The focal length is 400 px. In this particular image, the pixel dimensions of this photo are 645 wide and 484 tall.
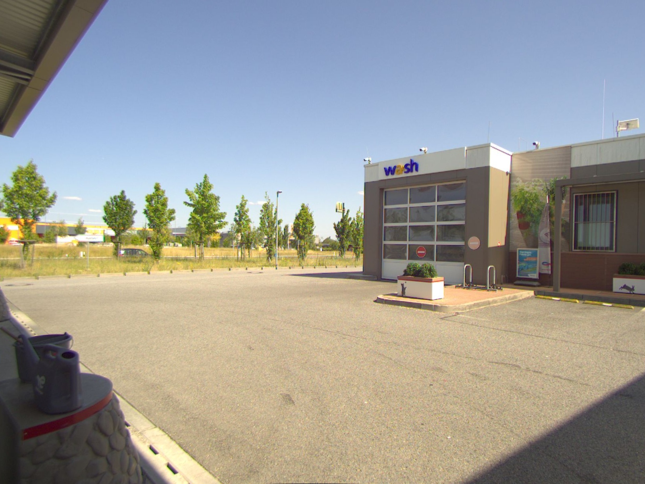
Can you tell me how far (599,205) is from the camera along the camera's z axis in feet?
47.1

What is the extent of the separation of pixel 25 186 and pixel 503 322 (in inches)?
854

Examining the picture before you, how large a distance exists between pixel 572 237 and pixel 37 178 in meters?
23.8

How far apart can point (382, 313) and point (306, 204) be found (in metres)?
35.8

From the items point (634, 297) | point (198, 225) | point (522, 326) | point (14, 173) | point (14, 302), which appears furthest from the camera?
point (198, 225)

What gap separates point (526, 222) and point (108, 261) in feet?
73.1

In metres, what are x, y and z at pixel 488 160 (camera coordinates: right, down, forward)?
(5.31, -2.52, 12.84)

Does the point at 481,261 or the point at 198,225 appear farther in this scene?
the point at 198,225

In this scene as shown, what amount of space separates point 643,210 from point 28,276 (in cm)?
2103

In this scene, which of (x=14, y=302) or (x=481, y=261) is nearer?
(x=14, y=302)

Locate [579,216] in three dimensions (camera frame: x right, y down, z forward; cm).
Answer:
(799, -77, 1249)

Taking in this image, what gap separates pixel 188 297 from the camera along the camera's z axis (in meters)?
10.1

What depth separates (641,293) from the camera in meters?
10.3

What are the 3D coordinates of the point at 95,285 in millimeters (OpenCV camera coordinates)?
(-7224, 1341, 12486)

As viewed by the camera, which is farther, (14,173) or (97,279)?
(14,173)

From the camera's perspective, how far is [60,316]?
745cm

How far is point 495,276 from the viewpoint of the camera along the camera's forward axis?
13.4 metres

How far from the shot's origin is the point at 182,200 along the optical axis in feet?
97.1

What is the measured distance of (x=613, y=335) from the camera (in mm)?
6413

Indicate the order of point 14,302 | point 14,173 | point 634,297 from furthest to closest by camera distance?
point 14,173 → point 634,297 → point 14,302

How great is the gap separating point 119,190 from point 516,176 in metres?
27.6

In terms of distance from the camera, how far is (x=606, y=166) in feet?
39.3

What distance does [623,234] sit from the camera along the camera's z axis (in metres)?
11.6
